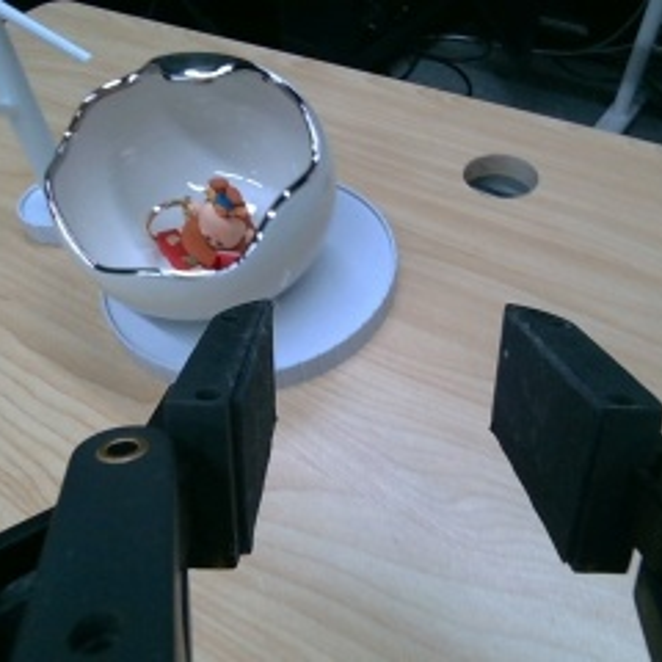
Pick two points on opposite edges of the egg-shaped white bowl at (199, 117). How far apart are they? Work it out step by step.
Physical size ≈ 12.6 cm
Edge pixels: (61, 228), (323, 141)
Size in pixels = √((323 - 61)² + (228 - 141)²) = 276 px
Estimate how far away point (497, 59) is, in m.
1.81
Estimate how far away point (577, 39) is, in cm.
181.0
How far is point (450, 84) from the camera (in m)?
1.73
